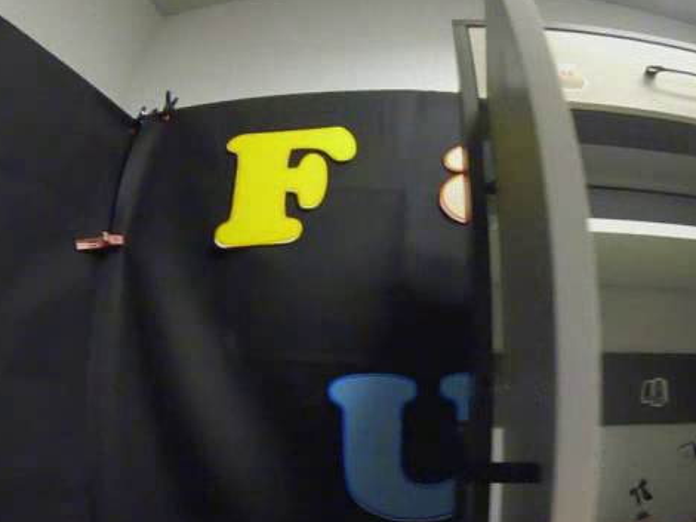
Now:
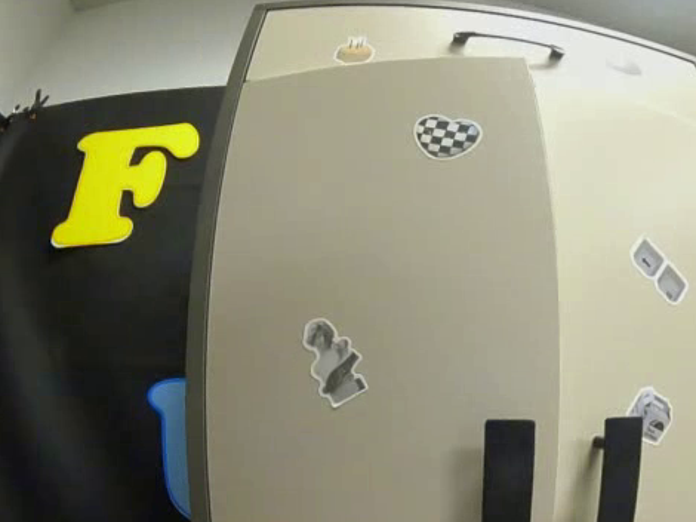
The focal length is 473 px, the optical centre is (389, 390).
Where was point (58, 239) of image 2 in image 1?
[222, 239]
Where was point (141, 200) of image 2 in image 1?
[307, 202]
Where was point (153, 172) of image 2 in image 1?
[314, 175]
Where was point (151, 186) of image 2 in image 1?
[315, 188]
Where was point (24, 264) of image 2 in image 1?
[184, 264]
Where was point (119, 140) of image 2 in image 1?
[271, 142]
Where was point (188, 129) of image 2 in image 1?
[343, 133]
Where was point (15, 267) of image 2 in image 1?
[174, 267]
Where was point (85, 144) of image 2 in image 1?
[235, 146]
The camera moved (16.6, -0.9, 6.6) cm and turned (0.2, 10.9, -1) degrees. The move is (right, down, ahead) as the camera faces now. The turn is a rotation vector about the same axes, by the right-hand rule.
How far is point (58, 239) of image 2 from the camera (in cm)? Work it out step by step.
Match in image 1: (222, 239)
Lens distortion: too large to triangulate
Depth ~ 74.7 cm
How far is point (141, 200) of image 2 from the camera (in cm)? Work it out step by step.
Match in image 1: (307, 202)
Lens distortion: too large to triangulate
Depth ~ 79.7 cm
